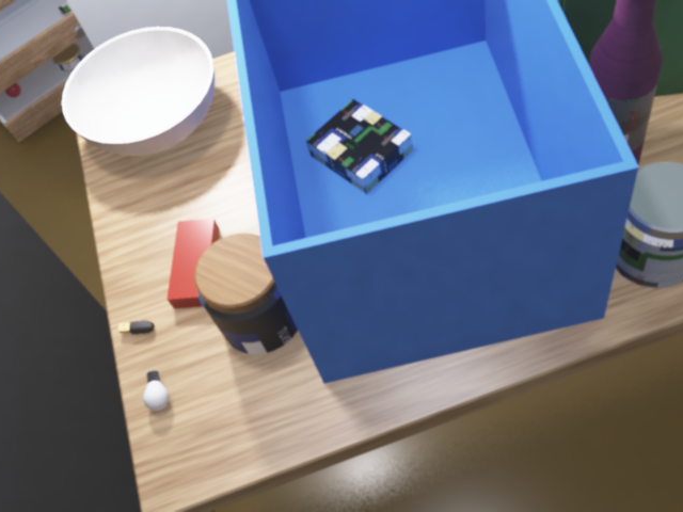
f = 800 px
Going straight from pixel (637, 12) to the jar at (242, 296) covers 39.6 centimetres.
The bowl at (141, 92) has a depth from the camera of 96.2 centimetres.
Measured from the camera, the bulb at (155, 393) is 72.7 centimetres away.
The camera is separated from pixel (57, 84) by 230.2 centimetres.
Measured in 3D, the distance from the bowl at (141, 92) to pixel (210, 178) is 16.8 centimetres.
